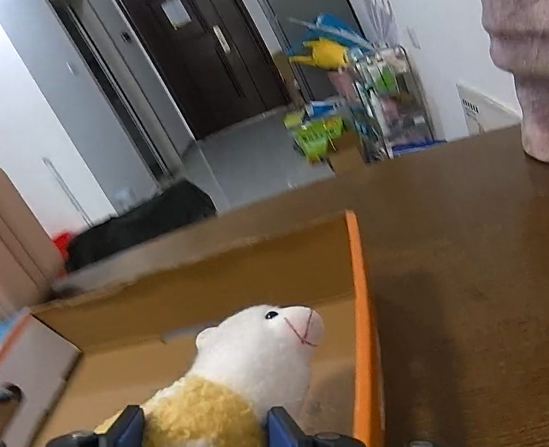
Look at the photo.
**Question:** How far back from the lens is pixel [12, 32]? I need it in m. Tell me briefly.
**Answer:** The z-distance from the camera to pixel [12, 32] is 2.270 m.

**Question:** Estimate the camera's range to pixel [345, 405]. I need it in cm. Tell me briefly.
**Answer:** Pixel [345, 405] has a depth from the camera of 23.3 cm.

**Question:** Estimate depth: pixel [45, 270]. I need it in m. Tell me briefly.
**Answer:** From where the picture was taken, pixel [45, 270] is about 0.553 m away.

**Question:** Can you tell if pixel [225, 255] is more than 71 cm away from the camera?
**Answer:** no

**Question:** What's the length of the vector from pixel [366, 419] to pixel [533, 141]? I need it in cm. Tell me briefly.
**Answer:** The straight-line distance between pixel [366, 419] and pixel [533, 141] is 37.8 cm.

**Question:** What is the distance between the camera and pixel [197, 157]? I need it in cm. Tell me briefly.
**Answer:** Relative to the camera, pixel [197, 157] sits at a depth of 423.8 cm.

